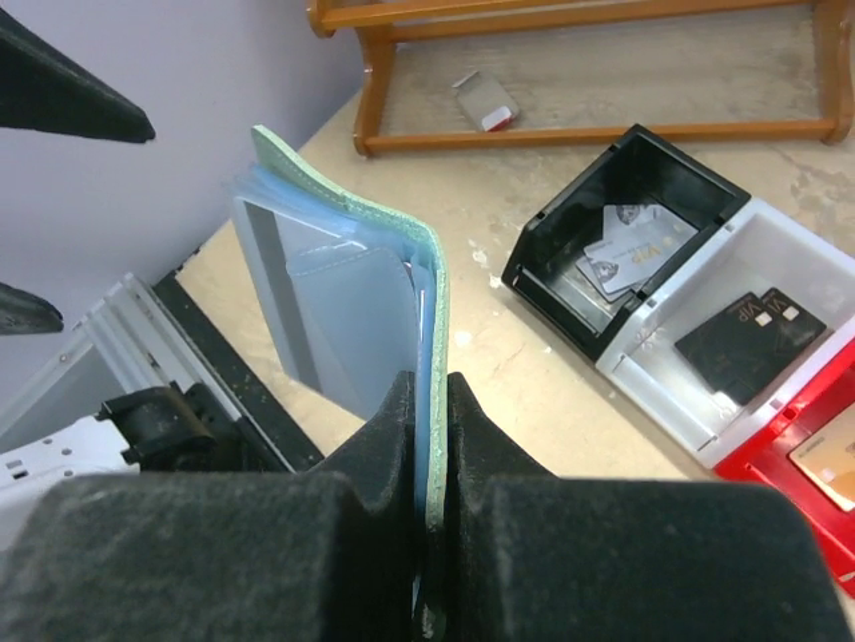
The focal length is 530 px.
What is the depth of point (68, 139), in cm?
51.2
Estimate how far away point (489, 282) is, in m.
0.540
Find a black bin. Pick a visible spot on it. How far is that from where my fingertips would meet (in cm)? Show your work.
Where the fingertips would meet: pixel (432, 383), depth ≈ 15.0 cm
Black bin: pixel (643, 170), depth ≈ 50.2 cm
Ahead = object depth − fingertip depth = 50.2 − 15.0 = 35.2 cm
Right of the fingertips ≈ 20.0 cm
Down from the fingertips ≈ -16.7 cm
Straight-line distance = √(ahead² + right² + down²) = √(35.2² + 20.0² + (-16.7)²) = 43.8 cm
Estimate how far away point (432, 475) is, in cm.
9.1
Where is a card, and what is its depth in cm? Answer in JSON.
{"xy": [823, 455], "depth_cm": 41.0}
